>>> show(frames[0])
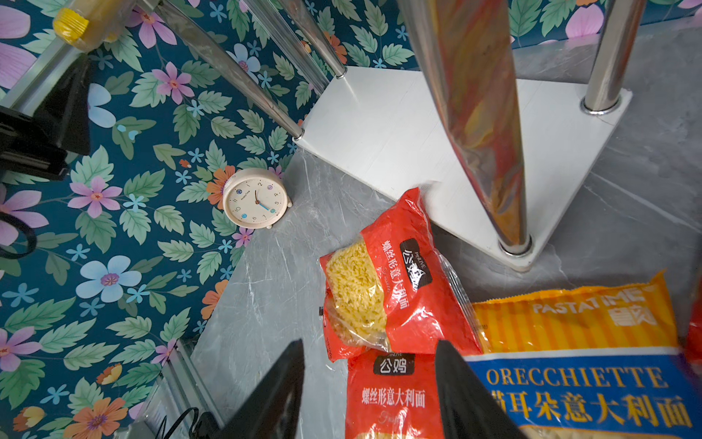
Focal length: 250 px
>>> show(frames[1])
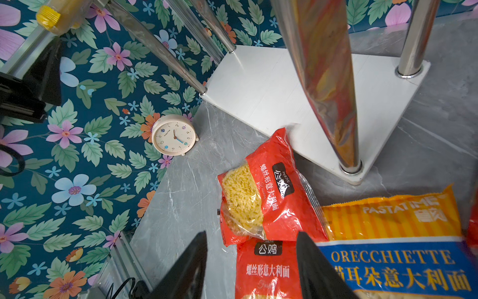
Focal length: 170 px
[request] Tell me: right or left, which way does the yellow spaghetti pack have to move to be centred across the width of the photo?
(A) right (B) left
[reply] B
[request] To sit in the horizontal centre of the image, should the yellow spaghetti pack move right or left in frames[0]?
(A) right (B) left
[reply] B
